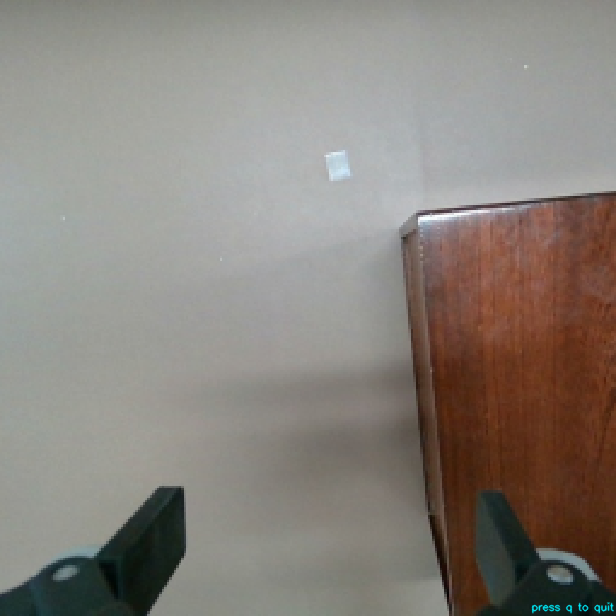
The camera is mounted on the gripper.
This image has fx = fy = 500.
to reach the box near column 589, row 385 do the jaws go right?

yes

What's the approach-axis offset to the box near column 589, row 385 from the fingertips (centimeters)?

19.7 centimeters

